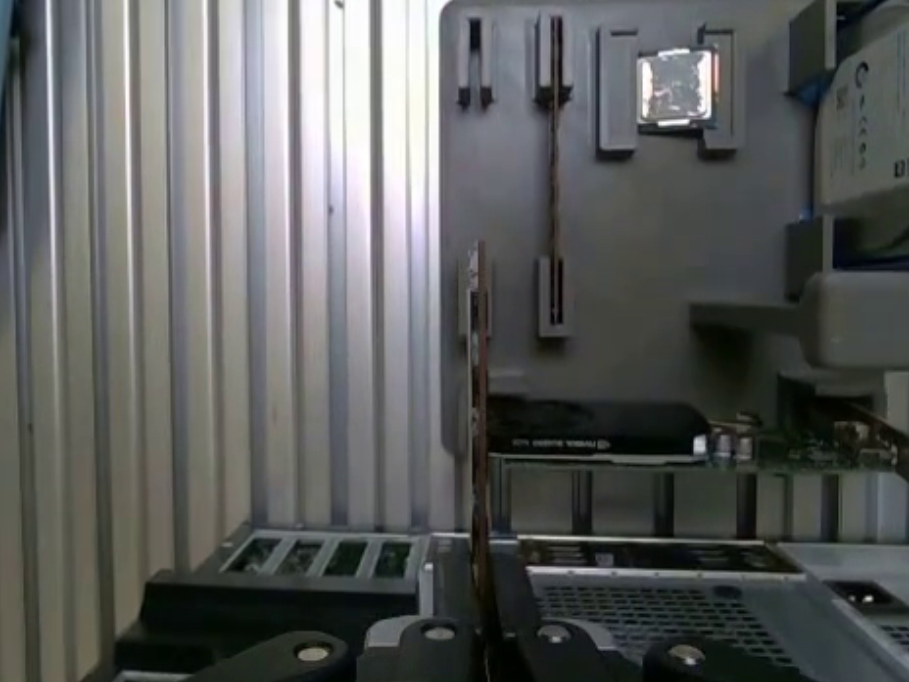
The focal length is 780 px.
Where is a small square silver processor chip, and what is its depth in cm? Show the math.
Location: (678, 79)
Edge pixels: (637, 88), (716, 88)
Size in the image = 716 - 637 = 79 px
True size ≈ 3.4 cm
Distance = focal length × true size / size in the image = 780 × 3.4 / 79 = 33.6 cm
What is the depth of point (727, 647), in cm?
11.4
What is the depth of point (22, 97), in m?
0.378
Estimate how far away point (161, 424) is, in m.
0.380
